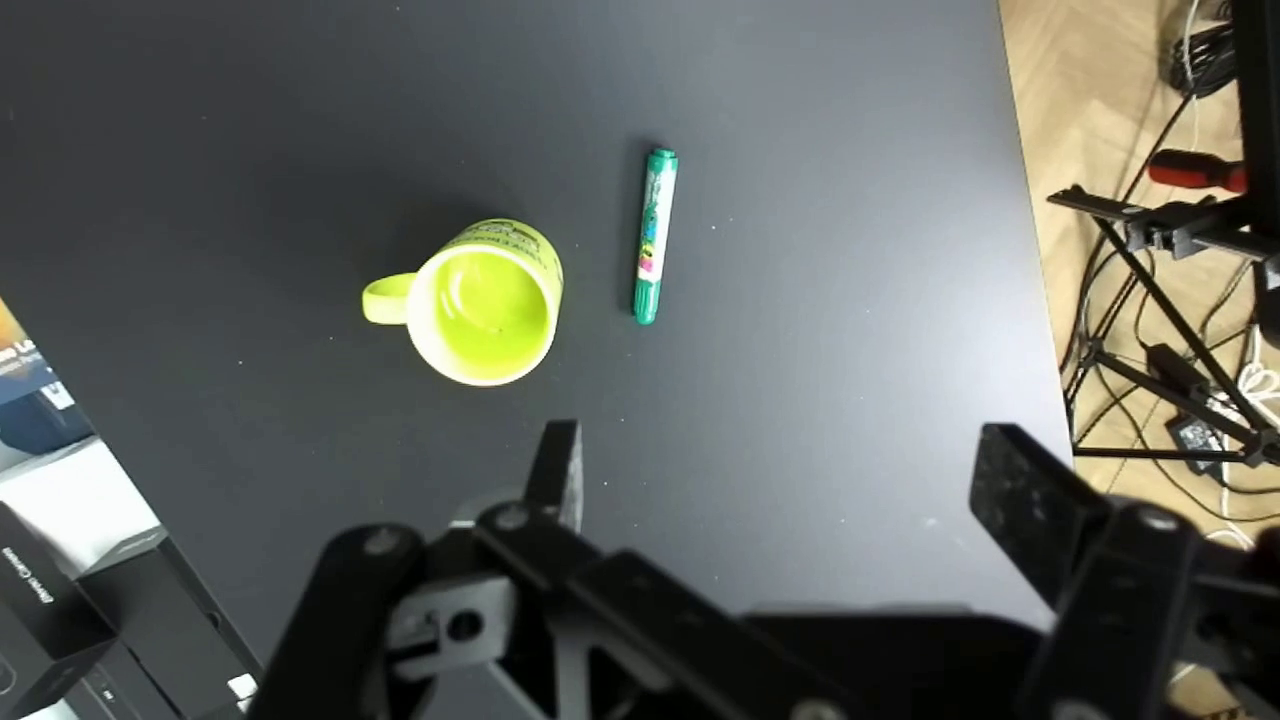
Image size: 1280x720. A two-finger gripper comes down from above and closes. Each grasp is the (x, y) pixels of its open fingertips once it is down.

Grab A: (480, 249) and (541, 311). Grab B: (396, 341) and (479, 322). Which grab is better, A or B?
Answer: B

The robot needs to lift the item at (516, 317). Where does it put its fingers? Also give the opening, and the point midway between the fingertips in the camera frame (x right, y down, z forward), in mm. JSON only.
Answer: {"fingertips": [[457, 225], [562, 332]], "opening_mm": 90, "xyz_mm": [-81, -51, 450]}

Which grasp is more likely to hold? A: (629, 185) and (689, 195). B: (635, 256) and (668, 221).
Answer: A

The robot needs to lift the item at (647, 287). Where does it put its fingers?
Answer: [[625, 237], [679, 241]]

